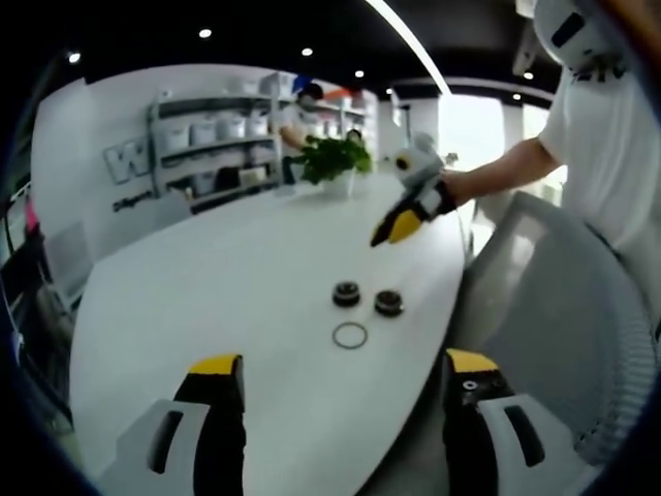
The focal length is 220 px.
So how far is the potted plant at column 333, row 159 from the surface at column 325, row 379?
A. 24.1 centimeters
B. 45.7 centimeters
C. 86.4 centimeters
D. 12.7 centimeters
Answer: C. 86.4 centimeters
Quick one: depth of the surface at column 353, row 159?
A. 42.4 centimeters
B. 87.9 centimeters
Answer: B. 87.9 centimeters
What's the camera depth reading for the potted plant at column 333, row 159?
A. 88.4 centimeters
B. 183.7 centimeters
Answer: A. 88.4 centimeters
